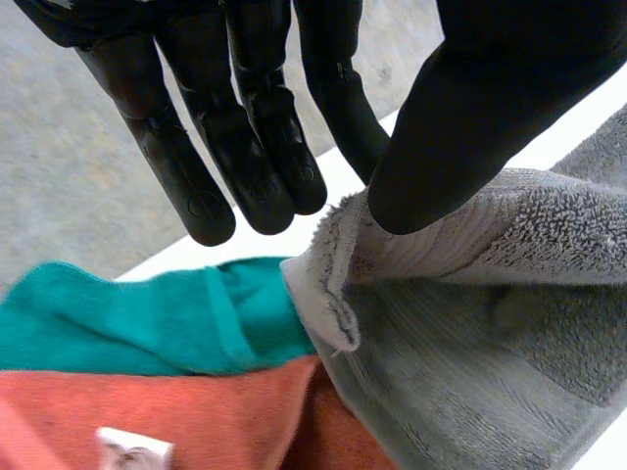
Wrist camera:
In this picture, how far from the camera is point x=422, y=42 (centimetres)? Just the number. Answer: 73.8
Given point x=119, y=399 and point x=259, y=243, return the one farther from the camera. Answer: point x=259, y=243
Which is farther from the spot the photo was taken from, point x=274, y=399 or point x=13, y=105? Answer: point x=13, y=105
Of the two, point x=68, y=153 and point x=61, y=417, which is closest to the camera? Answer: point x=61, y=417
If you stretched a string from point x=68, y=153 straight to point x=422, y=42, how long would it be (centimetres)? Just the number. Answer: 65.1
